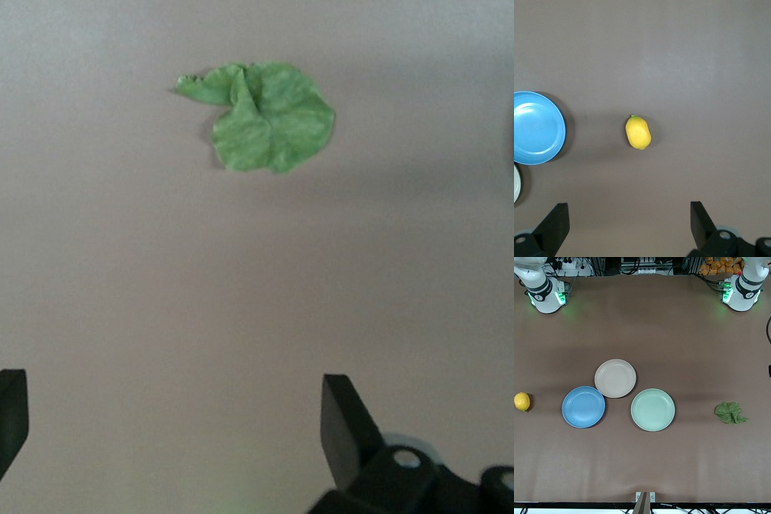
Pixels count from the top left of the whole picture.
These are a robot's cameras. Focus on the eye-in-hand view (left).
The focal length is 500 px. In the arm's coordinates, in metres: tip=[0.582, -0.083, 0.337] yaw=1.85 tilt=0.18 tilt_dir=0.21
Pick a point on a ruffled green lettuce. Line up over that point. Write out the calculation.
Ruffled green lettuce: pixel (263, 116)
Spot straight below the gripper: (200, 179)
Offset right in the image ≈ 0.061 m
Offset up in the image ≈ 0.061 m
Image right, in the arm's axes = (cos(yaw), sin(yaw)) = (cos(1.85), sin(1.85)) = (-0.276, 0.961)
Image up, in the arm's axes = (-sin(yaw), cos(yaw)) = (-0.961, -0.276)
Move = offset right * image right + offset up * image up = 0.061 * (-0.276, 0.961) + 0.061 * (-0.961, -0.276) = (-0.075, 0.042) m
Target = tip + move = (0.582, -0.083) + (-0.075, 0.042) = (0.507, -0.041) m
Length of the move = sqrt((-0.075)^2 + 0.042^2) = 0.086 m
Lined up to begin with (within 0.02 m)? 0.086 >= 0.02, so no
